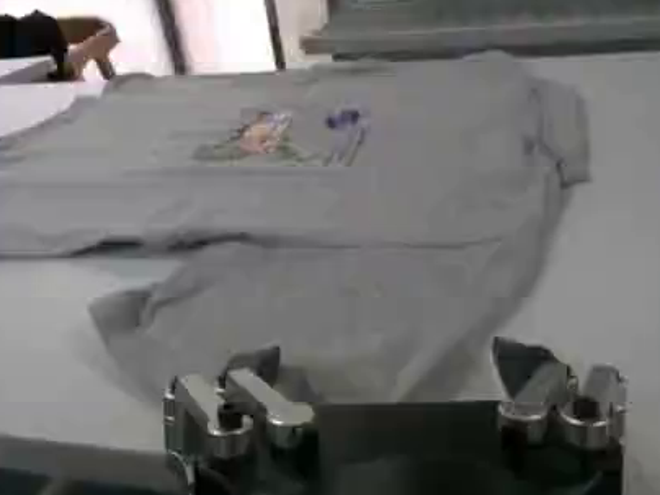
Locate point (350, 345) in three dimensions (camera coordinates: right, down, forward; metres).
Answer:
(0.010, 0.045, 0.250)

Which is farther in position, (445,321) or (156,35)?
(156,35)

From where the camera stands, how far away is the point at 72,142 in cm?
57.5

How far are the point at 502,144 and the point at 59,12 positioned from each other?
2218mm

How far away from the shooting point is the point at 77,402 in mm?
249

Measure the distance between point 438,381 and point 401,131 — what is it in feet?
0.986

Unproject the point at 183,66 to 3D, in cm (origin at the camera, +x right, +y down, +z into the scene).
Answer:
(-54.0, -67.5, 205.6)

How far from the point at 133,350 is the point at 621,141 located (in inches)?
14.75

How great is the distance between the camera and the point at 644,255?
27.7 centimetres

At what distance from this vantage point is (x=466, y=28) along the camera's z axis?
3.730ft

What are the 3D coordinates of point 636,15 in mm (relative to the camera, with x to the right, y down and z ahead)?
(632, -479, 1054)

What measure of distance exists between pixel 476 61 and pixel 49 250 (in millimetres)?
509

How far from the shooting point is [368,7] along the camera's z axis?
1463 millimetres

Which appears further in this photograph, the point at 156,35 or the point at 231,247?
the point at 156,35

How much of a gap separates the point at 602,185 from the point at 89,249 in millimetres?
344

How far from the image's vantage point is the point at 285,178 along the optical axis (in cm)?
41.6

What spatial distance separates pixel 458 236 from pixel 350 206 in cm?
8.3

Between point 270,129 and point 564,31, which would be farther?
point 564,31

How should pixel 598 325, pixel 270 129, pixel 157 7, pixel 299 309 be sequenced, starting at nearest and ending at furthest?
pixel 598 325
pixel 299 309
pixel 270 129
pixel 157 7

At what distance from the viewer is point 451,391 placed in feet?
0.726

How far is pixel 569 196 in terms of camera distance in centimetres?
34.2

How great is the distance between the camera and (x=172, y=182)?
438 mm

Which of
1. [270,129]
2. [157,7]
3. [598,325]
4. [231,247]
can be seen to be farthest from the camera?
[157,7]
